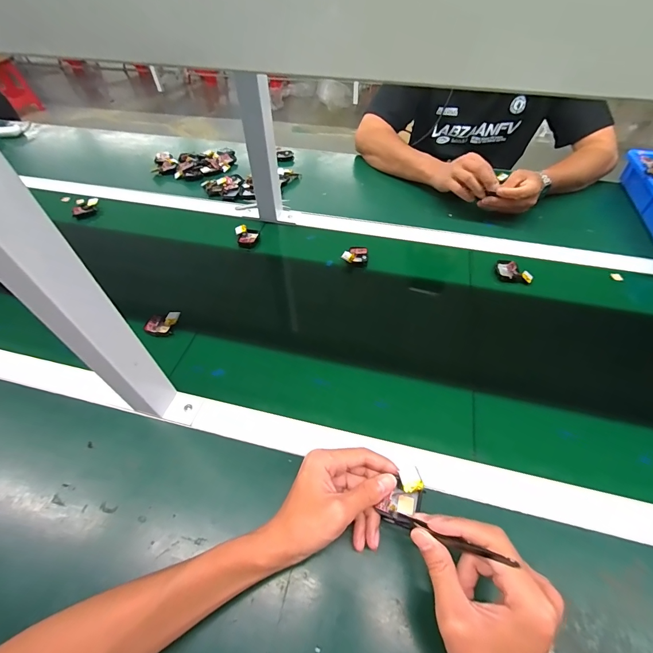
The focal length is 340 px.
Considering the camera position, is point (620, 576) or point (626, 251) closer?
point (620, 576)

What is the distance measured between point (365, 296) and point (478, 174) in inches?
12.15

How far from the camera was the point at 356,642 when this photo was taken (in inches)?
11.71

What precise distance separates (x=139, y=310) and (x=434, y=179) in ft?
2.216

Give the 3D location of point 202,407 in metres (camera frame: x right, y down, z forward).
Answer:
(-0.158, 0.104, 0.432)

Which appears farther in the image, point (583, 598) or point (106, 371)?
point (106, 371)

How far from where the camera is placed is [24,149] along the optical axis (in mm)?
926

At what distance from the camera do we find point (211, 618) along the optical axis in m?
0.308

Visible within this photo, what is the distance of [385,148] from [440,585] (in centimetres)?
80.3

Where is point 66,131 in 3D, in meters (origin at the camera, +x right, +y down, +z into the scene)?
(-0.747, -0.559, 0.968)

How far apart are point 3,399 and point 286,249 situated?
1.603ft

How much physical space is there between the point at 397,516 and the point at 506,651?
115 millimetres

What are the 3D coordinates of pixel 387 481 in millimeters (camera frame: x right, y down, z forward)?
(58, 148, 322)

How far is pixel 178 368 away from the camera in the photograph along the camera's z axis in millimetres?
478

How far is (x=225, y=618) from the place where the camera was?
31.0 centimetres

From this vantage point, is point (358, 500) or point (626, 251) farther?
point (626, 251)

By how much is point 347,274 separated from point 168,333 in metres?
0.317

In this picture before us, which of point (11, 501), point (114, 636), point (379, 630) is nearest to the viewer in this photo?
point (114, 636)

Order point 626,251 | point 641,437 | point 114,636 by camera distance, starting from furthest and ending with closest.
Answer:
point 626,251, point 641,437, point 114,636

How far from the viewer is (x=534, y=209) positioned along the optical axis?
71.1 cm

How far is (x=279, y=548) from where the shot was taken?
11.51 inches

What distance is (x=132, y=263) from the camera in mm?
665

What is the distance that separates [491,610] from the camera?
0.239 m
